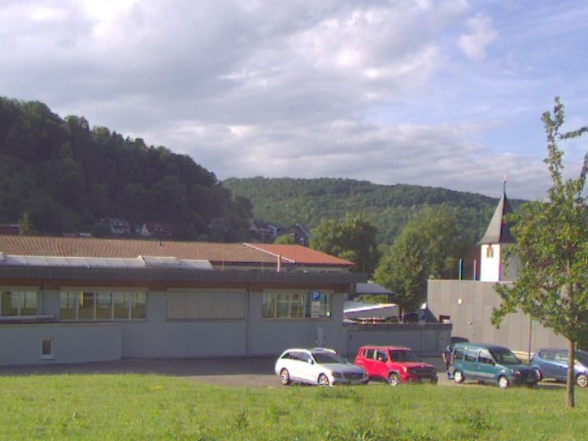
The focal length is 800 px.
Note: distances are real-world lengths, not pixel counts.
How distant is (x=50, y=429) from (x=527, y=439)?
7.36 meters

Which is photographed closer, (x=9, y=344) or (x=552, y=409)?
(x=552, y=409)

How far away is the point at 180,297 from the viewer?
145 feet

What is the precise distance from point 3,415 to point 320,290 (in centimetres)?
3429

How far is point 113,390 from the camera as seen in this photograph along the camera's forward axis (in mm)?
21936

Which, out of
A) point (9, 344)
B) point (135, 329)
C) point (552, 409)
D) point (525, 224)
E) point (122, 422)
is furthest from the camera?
point (135, 329)

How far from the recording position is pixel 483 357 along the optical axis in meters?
36.2

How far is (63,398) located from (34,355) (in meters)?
20.2

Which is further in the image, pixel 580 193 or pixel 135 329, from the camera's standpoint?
pixel 135 329

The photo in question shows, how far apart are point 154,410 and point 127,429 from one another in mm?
4041

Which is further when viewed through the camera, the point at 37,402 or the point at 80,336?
the point at 80,336

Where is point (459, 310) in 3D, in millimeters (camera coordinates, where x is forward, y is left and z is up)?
(65387, -12909, -6968)

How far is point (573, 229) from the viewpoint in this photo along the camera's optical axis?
65.9 ft

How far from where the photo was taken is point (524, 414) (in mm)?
15604

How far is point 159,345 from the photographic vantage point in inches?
1704

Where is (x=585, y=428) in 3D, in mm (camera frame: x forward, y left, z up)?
(13448, -4674, -3268)

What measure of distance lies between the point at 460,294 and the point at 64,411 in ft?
173

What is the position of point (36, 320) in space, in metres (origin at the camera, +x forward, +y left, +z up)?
(37.91, 12.66, -4.61)

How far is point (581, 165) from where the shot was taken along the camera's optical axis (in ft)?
67.9

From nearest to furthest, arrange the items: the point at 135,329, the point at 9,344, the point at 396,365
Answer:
the point at 396,365
the point at 9,344
the point at 135,329

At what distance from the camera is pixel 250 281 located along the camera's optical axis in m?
46.5

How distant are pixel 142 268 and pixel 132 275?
3.76ft

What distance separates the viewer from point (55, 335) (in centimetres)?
3851
